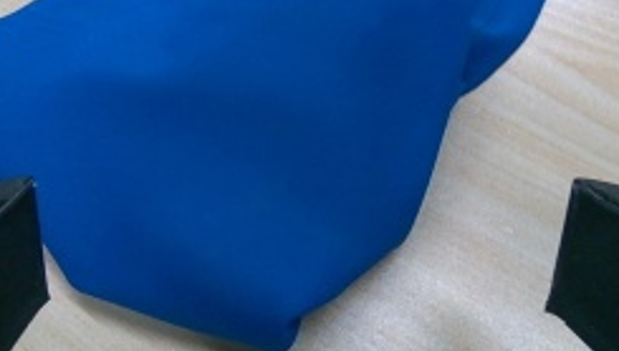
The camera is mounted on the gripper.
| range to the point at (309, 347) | 12.6 cm |
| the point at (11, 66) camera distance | 13.3 cm |
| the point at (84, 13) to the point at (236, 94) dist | 5.7 cm |
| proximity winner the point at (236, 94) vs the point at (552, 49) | The point at (236, 94) |
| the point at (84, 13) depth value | 14.3 cm |
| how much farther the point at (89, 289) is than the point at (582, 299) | 3.1 cm |
